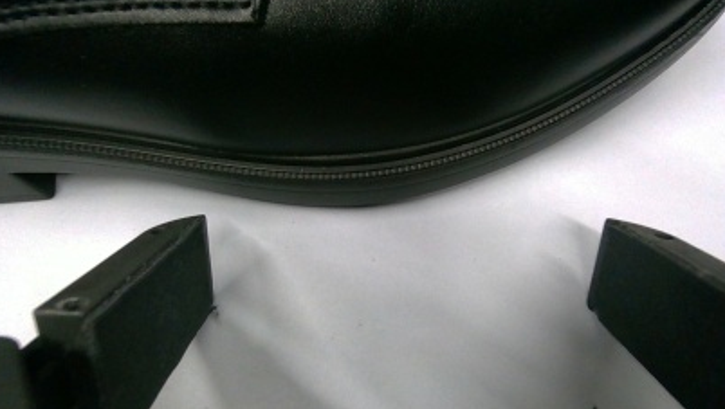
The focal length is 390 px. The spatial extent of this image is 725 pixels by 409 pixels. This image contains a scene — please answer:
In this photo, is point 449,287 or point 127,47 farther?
point 449,287

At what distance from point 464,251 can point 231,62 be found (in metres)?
0.10

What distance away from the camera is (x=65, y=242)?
0.472 feet

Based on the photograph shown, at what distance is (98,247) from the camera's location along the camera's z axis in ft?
0.44

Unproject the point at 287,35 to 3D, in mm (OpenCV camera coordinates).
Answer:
(-18, -41, 93)

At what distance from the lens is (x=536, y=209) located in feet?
0.46

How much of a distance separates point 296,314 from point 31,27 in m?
0.10

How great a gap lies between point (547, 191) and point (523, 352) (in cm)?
5.7

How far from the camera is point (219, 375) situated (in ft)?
0.37

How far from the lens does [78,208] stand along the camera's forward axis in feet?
0.49

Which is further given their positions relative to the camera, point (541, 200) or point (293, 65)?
point (541, 200)

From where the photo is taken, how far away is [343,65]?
0.10 m

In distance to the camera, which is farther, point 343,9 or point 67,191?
point 67,191

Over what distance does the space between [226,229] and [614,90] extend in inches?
5.39

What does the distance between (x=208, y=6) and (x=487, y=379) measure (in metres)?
0.13

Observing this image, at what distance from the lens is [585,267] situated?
13.1 centimetres

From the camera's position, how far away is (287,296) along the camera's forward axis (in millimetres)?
134

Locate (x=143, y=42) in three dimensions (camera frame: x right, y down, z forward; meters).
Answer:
(-0.052, -0.039, 0.092)

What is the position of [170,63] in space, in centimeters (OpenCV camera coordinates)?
(-4.8, -3.5, 9.6)

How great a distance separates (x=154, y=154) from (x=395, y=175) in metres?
0.07

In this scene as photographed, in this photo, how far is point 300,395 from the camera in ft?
0.41
